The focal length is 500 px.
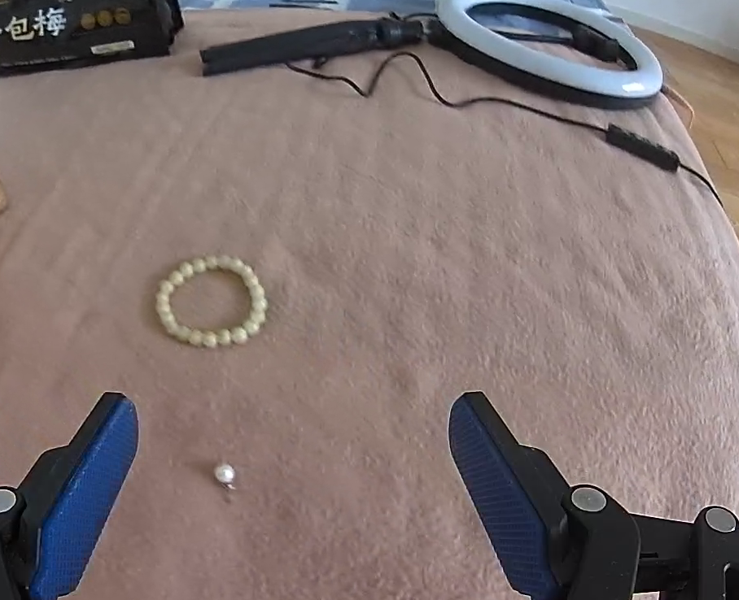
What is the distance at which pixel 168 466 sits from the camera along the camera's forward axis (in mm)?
204

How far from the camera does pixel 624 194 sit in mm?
326

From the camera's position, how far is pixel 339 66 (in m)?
0.405

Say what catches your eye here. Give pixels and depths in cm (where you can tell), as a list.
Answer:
- pearl (226, 472): 20.2 cm
- bracelet (211, 302)
- bed (466, 294): 26.8 cm

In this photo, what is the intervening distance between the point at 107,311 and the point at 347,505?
0.163 m

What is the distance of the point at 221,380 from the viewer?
0.230 m

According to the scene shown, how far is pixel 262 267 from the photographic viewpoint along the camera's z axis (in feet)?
0.890

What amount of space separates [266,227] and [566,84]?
0.288 meters

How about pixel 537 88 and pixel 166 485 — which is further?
pixel 537 88

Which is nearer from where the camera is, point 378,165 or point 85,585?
point 85,585

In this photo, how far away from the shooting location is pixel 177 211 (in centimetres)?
29.4

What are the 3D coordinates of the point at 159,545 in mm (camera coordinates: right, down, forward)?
(-85, 107, 182)

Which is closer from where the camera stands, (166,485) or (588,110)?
(166,485)

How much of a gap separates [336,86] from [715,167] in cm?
95.2

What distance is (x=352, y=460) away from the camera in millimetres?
213

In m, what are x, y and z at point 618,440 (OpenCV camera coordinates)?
(0.126, 0.070, 0.222)

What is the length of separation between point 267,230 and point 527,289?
153 mm

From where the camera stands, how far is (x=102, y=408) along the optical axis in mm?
97
